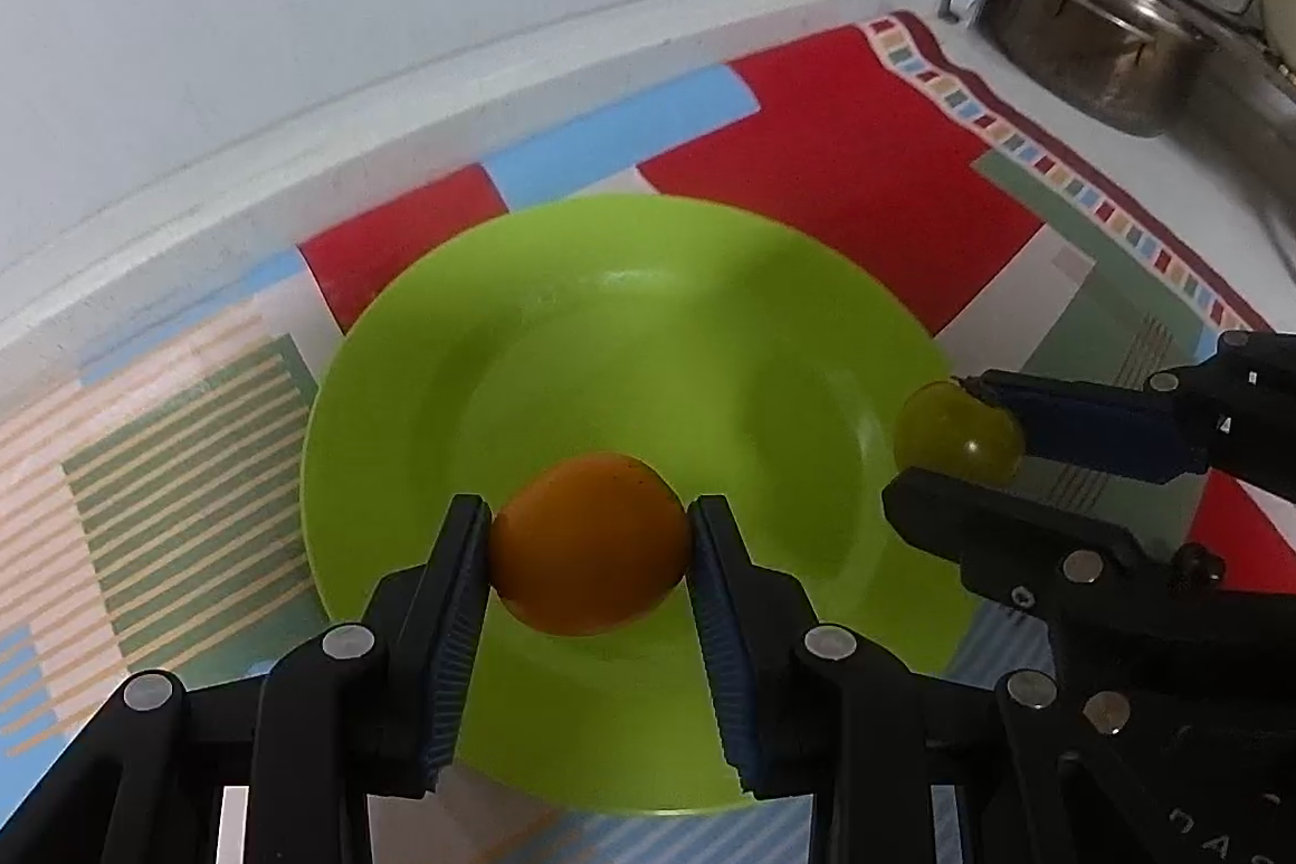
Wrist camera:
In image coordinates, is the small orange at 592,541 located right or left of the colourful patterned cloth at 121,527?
right
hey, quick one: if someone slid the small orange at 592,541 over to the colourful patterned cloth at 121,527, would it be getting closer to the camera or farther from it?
farther
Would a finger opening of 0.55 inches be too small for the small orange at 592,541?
Yep.
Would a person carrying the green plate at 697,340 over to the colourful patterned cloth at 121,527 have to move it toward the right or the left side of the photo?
left
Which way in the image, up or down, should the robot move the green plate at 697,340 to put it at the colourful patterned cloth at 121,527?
down
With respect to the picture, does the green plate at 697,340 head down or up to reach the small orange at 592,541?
down
